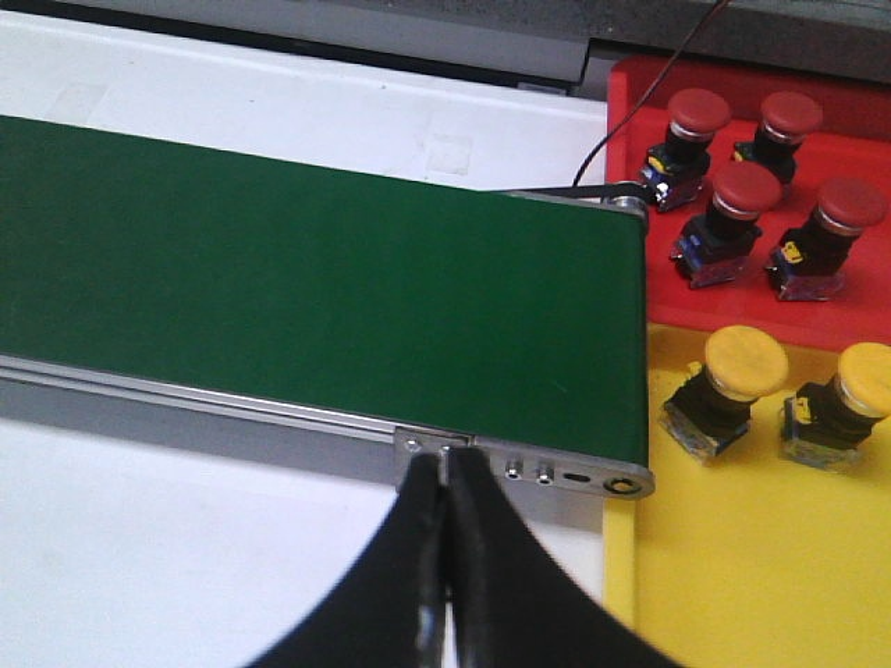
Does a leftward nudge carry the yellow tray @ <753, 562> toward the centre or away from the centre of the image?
toward the centre
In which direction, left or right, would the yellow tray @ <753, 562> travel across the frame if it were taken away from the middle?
right
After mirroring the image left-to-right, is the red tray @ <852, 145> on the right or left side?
left
